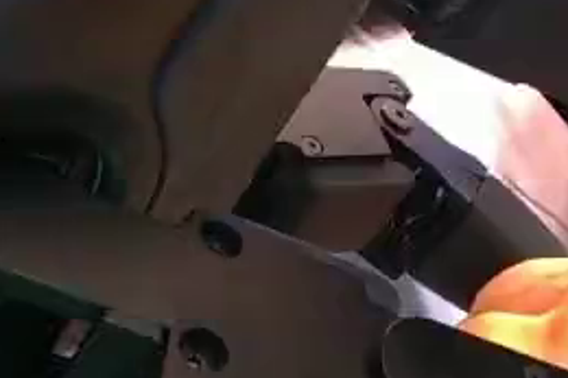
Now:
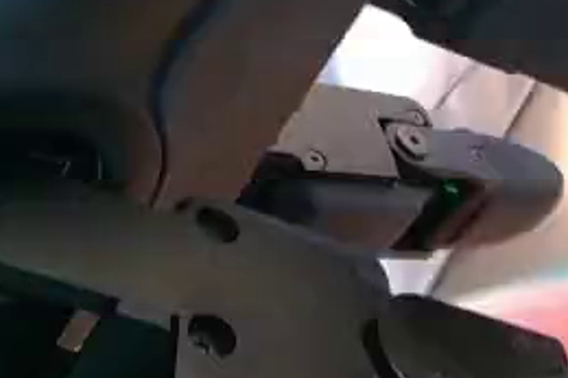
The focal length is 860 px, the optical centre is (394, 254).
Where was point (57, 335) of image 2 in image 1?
on the gripper
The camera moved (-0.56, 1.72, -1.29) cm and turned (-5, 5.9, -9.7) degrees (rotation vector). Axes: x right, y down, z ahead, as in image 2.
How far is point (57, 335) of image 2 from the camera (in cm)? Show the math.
Match in image 1: it moves with the camera, so can't triangulate
Depth ≈ 6.5 cm
